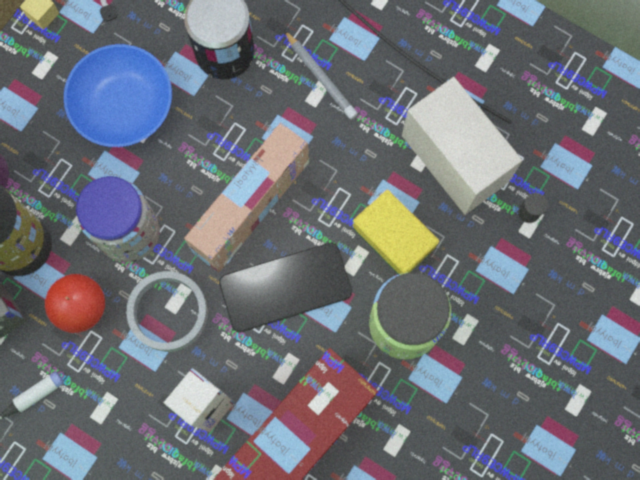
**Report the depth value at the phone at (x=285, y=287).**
Maybe 4.1 feet.

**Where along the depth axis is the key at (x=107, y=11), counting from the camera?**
Estimated at 4.4 feet.

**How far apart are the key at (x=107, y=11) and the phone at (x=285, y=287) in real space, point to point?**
Approximately 1.4 feet.

